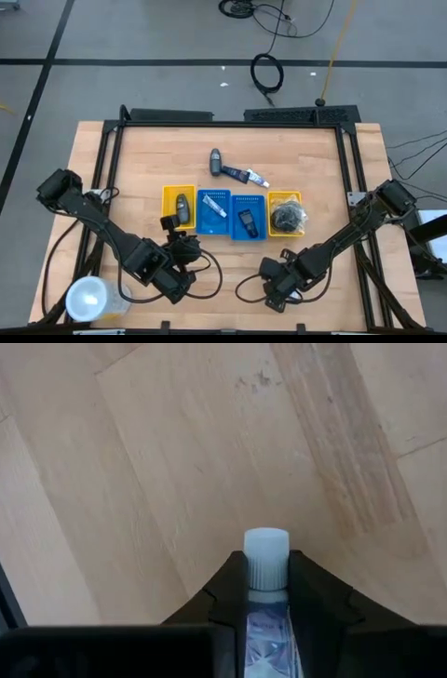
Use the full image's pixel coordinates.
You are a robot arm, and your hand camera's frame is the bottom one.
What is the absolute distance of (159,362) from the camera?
111mm

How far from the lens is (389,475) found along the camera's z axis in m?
0.10

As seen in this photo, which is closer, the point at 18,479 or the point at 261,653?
the point at 261,653

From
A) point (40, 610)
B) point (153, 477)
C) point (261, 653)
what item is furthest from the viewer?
point (40, 610)

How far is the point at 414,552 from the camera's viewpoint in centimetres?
9.9

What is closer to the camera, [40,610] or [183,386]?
[183,386]

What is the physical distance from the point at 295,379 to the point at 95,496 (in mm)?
89

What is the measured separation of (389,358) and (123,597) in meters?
0.13

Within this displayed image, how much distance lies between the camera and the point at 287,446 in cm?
10.4

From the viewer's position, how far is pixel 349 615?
6.0cm

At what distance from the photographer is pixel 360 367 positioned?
0.10 metres

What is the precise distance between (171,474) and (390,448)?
0.253 feet

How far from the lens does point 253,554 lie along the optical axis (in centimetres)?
9.6

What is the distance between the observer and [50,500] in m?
0.13

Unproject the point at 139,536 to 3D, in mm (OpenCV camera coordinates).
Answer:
(-34, 11, 123)

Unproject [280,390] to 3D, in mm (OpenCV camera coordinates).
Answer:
(20, -41, 102)

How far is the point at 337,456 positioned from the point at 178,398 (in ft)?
0.20
